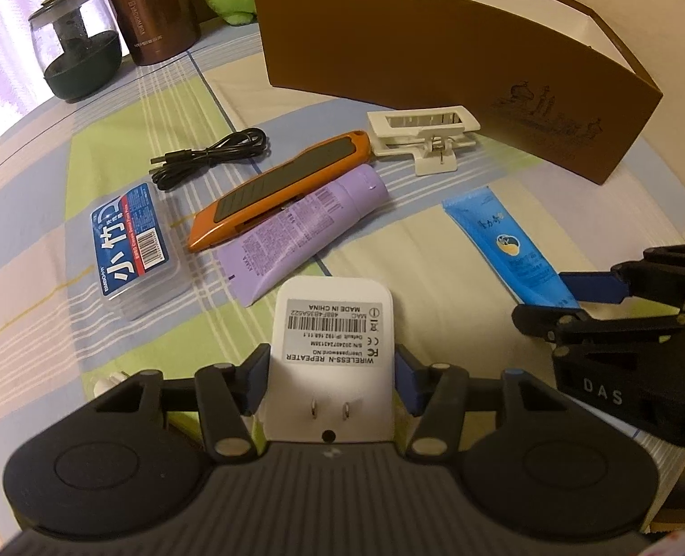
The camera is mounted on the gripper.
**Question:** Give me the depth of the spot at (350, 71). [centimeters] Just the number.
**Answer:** 24.8

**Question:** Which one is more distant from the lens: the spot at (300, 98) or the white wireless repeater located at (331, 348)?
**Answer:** spot at (300, 98)

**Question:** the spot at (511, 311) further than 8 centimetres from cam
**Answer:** Yes

